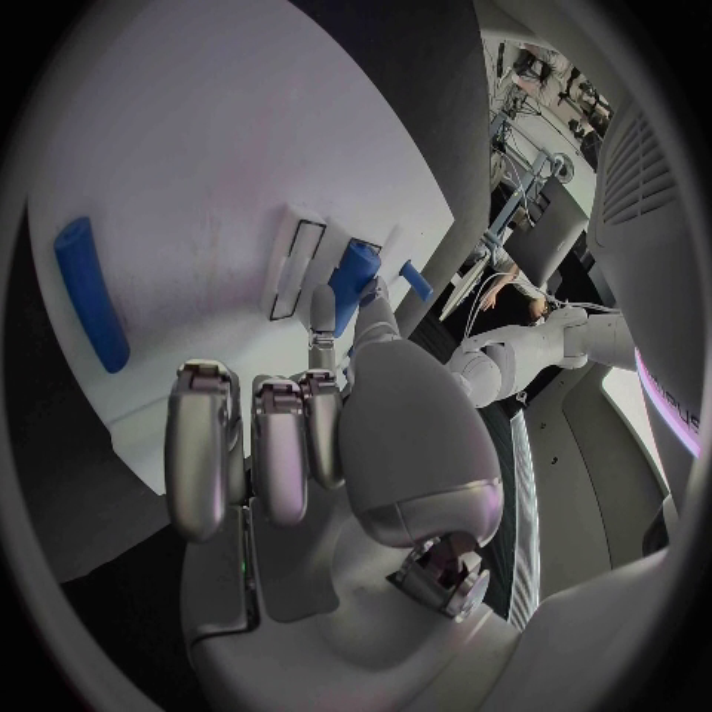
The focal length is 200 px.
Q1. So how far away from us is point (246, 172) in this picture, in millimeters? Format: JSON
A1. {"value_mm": 63}

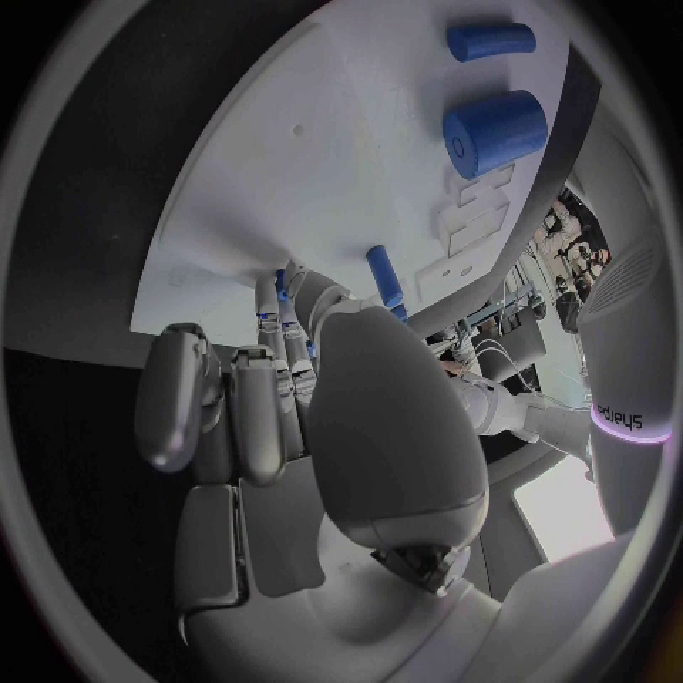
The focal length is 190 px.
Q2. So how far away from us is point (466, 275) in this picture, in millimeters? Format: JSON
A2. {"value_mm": 270}

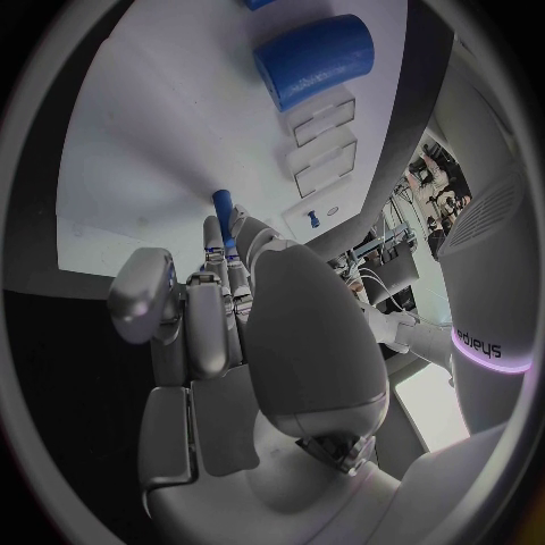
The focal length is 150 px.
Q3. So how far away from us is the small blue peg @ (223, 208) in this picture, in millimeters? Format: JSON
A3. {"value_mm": 127}

